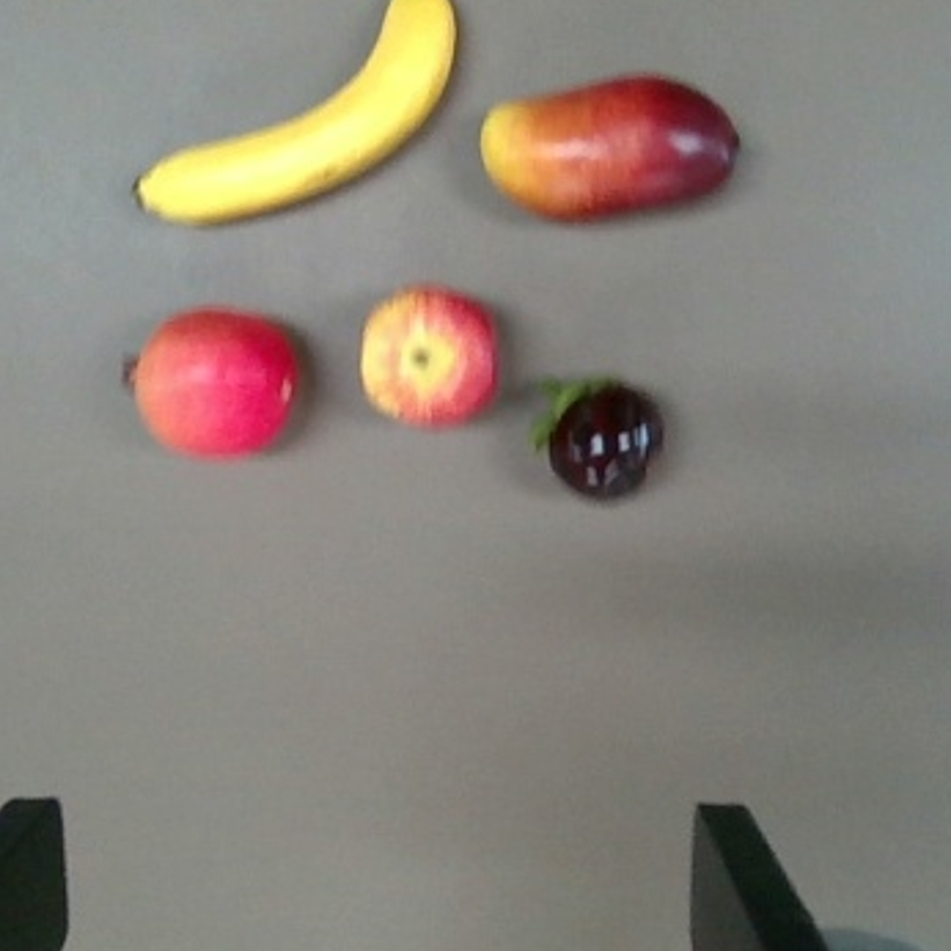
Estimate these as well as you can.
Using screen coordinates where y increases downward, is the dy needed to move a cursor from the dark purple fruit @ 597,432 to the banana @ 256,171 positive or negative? Negative.
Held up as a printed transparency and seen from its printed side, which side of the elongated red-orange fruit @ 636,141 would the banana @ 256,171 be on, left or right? Left.
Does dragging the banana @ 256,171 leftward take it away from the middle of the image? Yes.
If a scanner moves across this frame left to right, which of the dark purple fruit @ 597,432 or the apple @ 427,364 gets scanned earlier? The apple.
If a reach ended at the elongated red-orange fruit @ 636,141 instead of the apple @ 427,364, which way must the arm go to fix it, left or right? Left.
